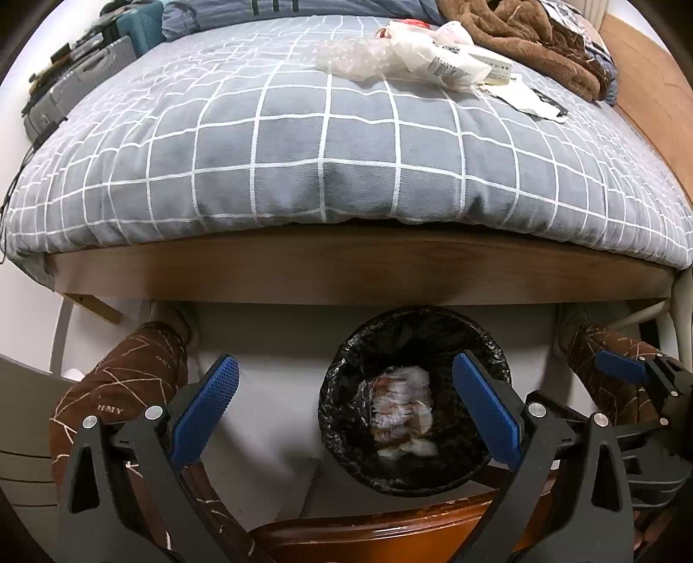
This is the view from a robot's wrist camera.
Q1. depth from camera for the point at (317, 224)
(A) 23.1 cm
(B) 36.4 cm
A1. A

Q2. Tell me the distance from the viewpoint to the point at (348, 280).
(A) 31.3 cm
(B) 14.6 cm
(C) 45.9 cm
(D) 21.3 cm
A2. A

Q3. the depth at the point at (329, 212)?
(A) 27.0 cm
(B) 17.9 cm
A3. B

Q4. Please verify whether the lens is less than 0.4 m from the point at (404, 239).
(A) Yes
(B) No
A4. A

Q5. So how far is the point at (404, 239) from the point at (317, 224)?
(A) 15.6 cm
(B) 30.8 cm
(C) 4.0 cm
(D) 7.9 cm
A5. D

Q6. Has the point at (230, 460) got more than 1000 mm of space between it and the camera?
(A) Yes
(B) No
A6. B

